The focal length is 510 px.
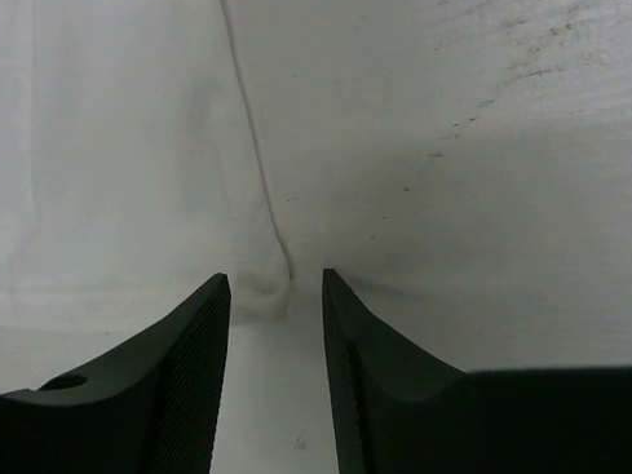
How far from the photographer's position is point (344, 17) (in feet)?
0.430

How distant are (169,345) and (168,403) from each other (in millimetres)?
11

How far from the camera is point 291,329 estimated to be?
0.541ft

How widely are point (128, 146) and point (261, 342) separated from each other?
0.268 feet

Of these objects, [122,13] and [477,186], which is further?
[122,13]

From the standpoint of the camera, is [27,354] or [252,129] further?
[27,354]

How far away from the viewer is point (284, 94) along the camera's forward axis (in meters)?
0.144

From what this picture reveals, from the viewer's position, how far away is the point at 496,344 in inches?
5.44

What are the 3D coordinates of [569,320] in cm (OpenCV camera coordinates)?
(6.3, 2.1, 12.9)

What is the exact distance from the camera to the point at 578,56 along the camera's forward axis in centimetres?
11.3

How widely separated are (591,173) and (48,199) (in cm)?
18.7

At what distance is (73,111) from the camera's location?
0.179 m

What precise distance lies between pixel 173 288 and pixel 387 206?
0.282 feet

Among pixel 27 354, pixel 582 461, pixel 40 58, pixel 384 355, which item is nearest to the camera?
pixel 582 461

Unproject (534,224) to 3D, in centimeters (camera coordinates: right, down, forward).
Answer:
(5.3, -0.3, 12.6)

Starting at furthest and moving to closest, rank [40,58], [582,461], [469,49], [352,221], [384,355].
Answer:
[40,58] > [352,221] > [469,49] > [384,355] > [582,461]

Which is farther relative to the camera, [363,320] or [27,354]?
[27,354]

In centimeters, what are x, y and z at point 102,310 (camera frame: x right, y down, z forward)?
(-8.6, 3.0, 20.1)

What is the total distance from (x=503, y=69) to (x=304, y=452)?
13.5 cm

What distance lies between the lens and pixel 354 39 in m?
0.131

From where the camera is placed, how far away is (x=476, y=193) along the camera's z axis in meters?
0.130

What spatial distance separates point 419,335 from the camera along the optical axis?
147 millimetres

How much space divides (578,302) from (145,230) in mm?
137
